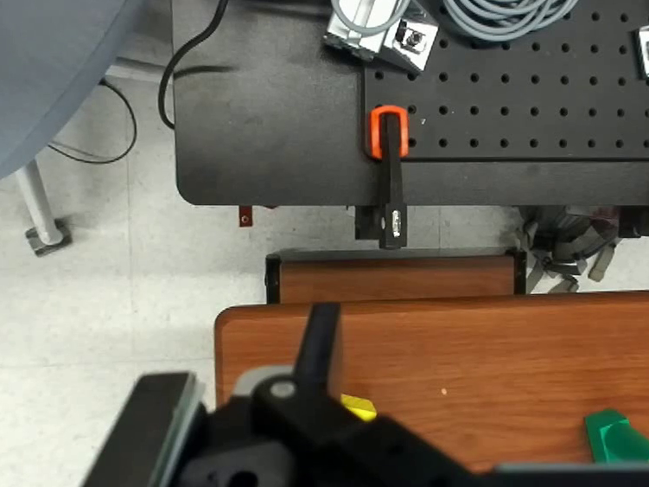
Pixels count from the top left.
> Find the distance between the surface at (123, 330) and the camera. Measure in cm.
127.9 centimetres.
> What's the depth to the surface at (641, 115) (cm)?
49.8 centimetres.
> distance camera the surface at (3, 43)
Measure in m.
0.773 metres.
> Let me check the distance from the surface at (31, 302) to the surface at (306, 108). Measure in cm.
94.7 centimetres.
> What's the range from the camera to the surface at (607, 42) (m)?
0.495 metres.
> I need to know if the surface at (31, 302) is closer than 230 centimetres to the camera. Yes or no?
Yes.
